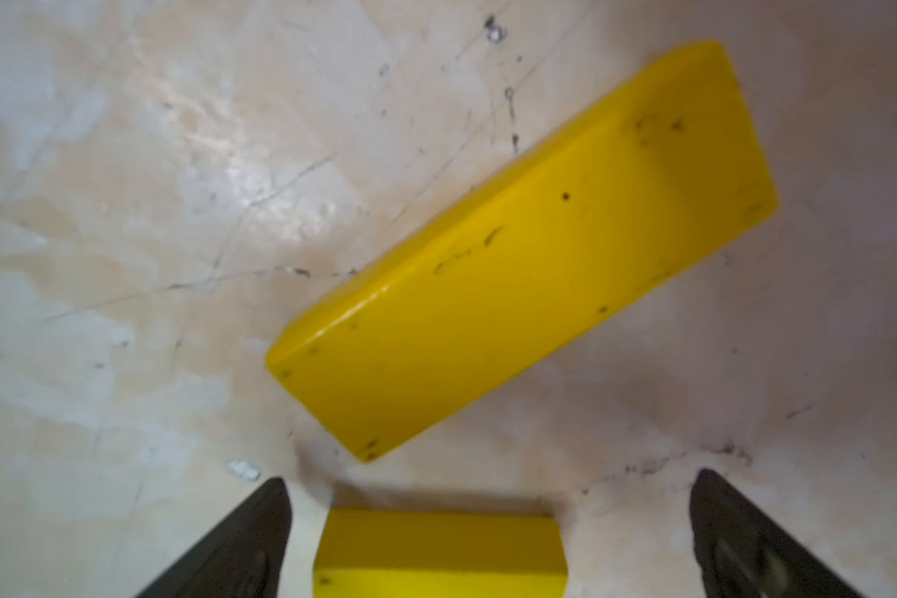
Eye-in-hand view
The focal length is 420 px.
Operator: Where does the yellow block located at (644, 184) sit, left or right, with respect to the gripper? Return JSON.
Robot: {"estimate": "right"}
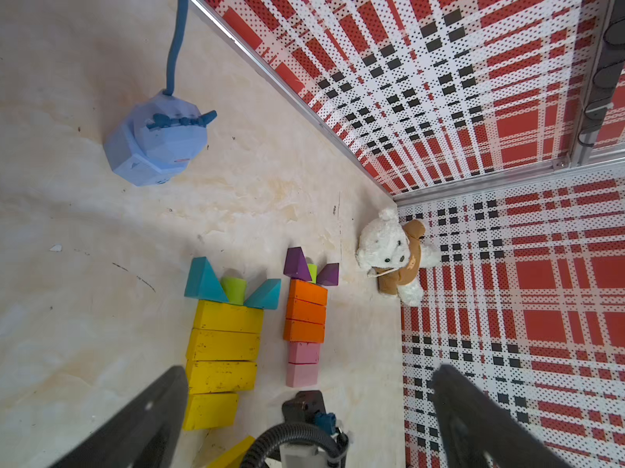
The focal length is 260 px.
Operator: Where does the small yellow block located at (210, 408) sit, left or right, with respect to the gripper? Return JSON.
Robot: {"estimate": "left"}
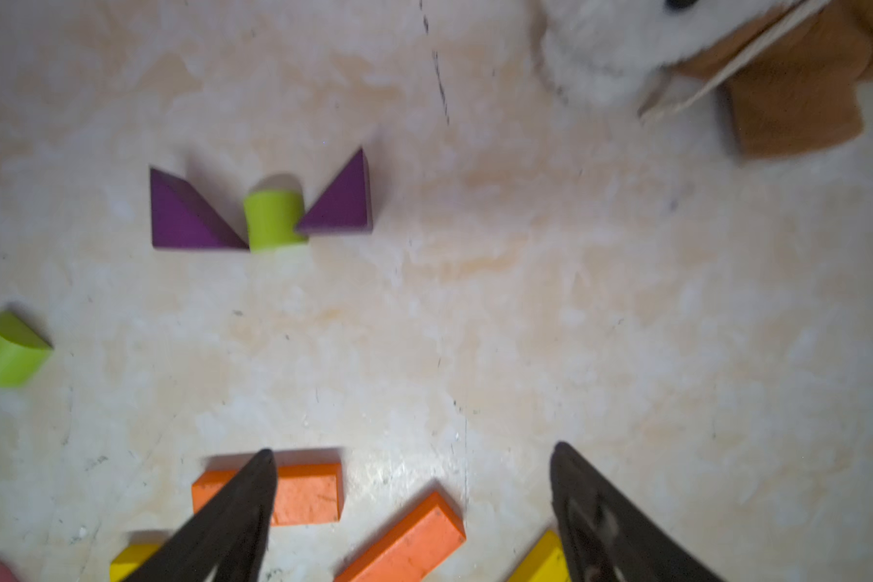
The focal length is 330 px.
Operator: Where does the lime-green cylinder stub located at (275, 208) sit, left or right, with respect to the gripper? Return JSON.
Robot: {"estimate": "left"}
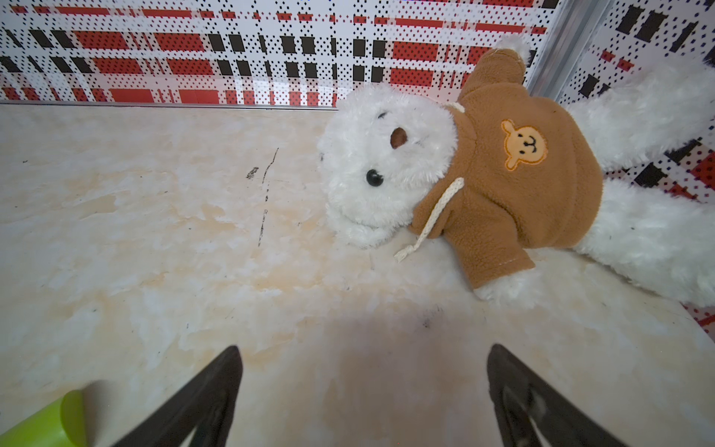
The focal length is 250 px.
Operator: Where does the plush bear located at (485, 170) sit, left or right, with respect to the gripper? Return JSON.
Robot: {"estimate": "right"}
